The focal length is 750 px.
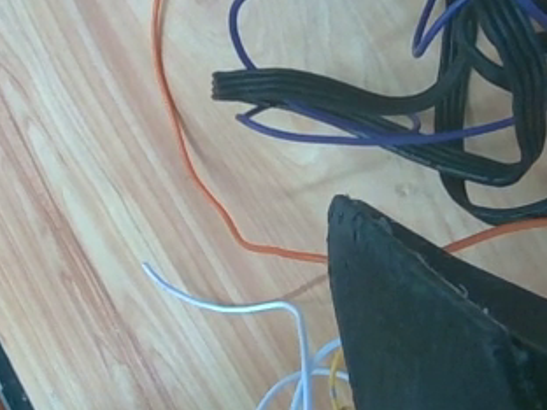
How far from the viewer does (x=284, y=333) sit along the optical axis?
247 mm

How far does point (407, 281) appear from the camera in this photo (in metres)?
0.110

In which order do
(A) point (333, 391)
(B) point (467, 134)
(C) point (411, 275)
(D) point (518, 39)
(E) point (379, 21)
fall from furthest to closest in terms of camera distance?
(A) point (333, 391) → (E) point (379, 21) → (B) point (467, 134) → (D) point (518, 39) → (C) point (411, 275)

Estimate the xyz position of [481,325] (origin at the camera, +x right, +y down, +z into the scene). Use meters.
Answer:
(0.022, 0.013, 0.091)

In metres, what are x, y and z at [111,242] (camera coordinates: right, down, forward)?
(-0.059, 0.014, 0.268)

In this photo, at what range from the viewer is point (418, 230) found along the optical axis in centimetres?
22.0

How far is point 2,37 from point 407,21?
0.491 feet

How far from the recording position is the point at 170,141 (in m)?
0.246

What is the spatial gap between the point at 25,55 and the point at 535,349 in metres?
0.227

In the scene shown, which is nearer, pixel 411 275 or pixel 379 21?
pixel 411 275

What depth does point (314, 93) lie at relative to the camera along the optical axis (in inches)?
6.73

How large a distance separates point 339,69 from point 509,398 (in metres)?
0.145

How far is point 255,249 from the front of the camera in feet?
0.799

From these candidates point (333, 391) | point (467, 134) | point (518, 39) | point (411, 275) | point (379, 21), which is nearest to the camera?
point (411, 275)

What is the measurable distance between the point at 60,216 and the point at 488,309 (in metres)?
0.209

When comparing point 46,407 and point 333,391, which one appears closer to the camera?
point 333,391

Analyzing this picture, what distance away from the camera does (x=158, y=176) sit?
25.2 cm

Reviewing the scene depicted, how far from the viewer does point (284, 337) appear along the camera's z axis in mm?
248

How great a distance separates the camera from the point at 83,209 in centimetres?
27.0

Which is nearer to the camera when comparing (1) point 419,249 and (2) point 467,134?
(1) point 419,249

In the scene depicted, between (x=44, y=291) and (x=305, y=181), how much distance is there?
0.405 ft

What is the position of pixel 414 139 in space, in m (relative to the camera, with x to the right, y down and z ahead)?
(0.031, -0.015, 0.178)

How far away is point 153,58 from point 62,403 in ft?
0.489
